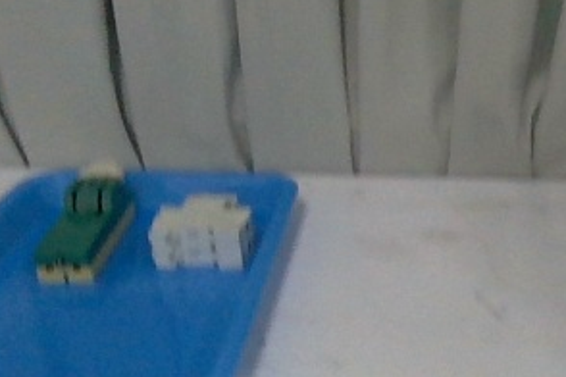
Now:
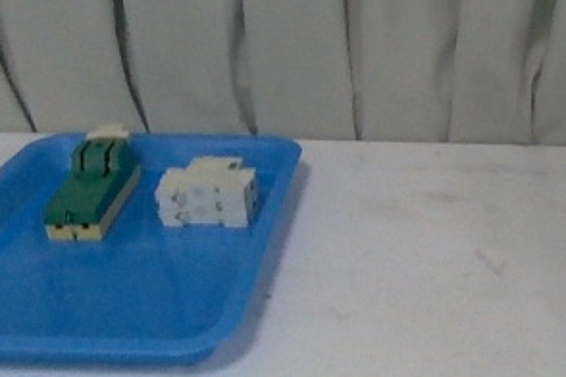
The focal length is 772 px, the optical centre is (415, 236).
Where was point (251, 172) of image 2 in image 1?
[246, 211]
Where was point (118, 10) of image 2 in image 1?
[112, 45]
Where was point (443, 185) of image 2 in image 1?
[442, 223]
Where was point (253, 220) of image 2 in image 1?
[248, 262]
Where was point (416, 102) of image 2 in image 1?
[414, 137]
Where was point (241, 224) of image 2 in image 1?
[236, 266]
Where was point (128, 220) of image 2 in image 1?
[120, 262]
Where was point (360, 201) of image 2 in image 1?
[358, 239]
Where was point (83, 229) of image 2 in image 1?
[75, 272]
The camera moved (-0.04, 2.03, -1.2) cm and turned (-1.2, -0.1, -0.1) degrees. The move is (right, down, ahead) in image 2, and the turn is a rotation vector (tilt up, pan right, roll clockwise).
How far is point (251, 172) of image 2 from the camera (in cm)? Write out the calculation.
Same point in image 1: (246, 211)
Lens distortion: small
With the camera's turn undone = (246, 211) rotated by (1.2, 0.1, 0.1) degrees = (247, 195)
Parallax in y = 195 - 172 = 23 px
Pixels from centre = 195 - 236 = -41 px
Depth = (focal length · move down - pixels from centre · move ahead) / parallax = (772 · 2.03 - (-41) · (-1.2)) / 23 = (1567.16 - 49.2) / 23 = 1517.96 / 23 = 66.0 cm
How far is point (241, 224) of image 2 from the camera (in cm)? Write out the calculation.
Same point in image 1: (236, 266)
Lens distortion: small
With the camera's turn undone = (236, 266) rotated by (1.2, 0.1, 0.1) degrees = (237, 249)
Parallax in y = 249 - 224 = 25 px
Pixels from centre = 249 - 236 = 13 px
Depth = (focal length · move down - pixels from centre · move ahead) / parallax = (772 · 2.03 - 13 · (-1.2)) / 25 = (1567.16 - (-15.6)) / 25 = 1582.76 / 25 = 63.3 cm
